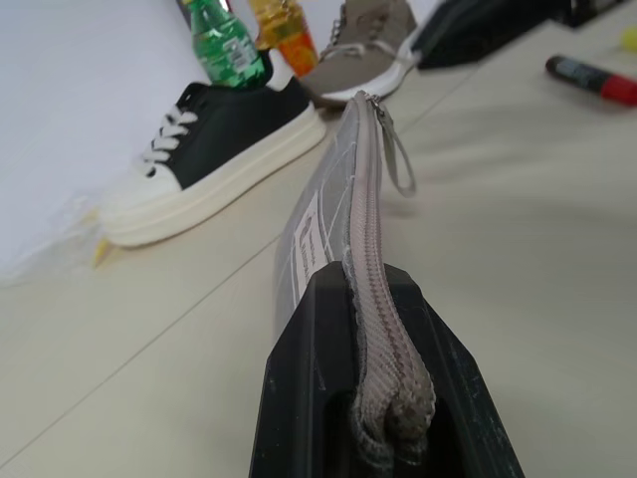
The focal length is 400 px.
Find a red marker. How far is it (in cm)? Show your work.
Location: (594, 80)
Opposite edges: (588, 91), (596, 68)
Size in the image = √((596 − 588)² + (91 − 68)²) = 24 px
True size ≈ 1.9 cm
Depth = focal length × true size ÷ size in the image = 400 × 1.9 ÷ 24 = 31.7 cm
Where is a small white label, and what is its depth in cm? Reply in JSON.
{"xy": [311, 244], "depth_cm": 13.7}
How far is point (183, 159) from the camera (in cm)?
38.5
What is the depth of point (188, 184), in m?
0.385
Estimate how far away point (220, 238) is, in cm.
36.0
